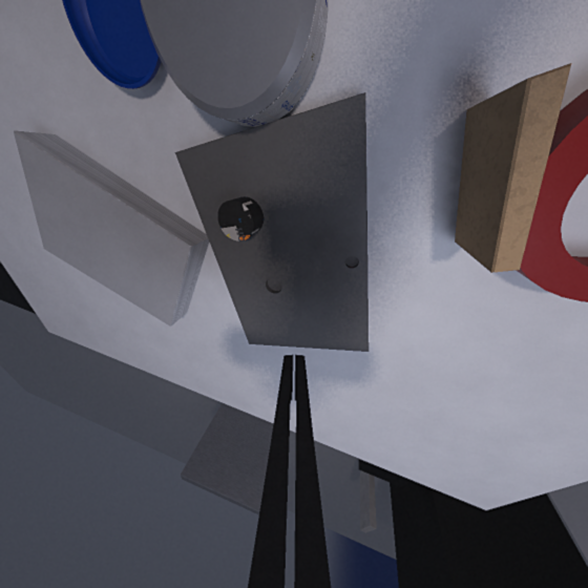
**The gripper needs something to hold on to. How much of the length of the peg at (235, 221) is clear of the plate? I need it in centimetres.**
1.8 centimetres

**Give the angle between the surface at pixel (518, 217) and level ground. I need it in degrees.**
0°

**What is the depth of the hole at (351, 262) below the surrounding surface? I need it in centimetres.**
0.4 centimetres

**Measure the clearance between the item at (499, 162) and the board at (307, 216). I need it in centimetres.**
5.0 centimetres

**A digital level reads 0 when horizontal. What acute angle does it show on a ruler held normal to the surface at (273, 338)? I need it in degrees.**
90°

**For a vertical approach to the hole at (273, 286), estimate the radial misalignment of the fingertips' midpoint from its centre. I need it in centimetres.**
3.9 centimetres

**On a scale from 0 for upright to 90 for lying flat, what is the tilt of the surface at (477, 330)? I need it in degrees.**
90°

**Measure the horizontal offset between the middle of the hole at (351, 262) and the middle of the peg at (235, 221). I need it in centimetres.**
8.6 centimetres

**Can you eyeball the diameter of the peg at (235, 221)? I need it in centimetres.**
2.7 centimetres

